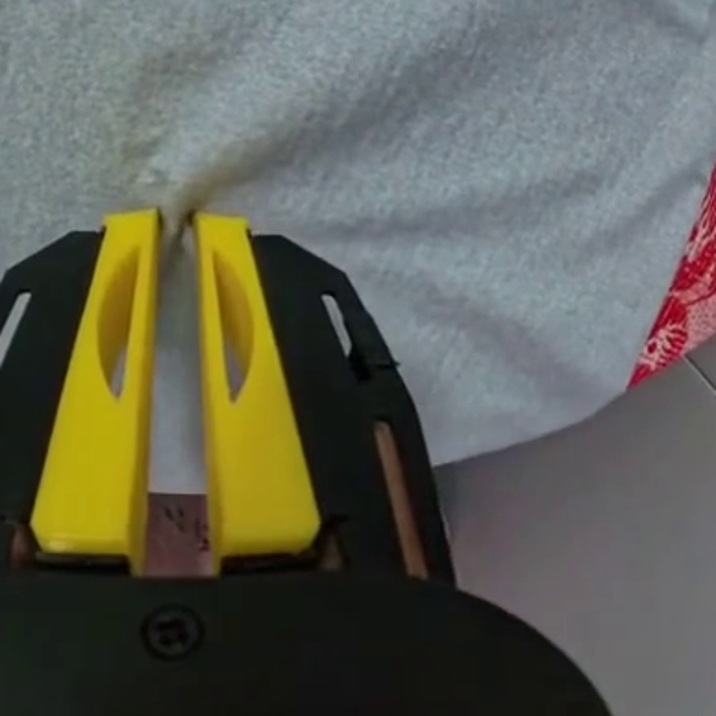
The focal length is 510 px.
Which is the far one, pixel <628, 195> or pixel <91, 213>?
pixel <628, 195>
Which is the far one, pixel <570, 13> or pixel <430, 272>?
pixel <430, 272>
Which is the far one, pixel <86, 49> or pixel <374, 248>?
pixel <374, 248>
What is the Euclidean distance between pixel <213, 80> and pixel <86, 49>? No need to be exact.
6 cm
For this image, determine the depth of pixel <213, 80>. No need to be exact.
19 cm
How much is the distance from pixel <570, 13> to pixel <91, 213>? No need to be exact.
25 cm
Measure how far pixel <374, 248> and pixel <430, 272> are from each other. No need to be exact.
3 cm
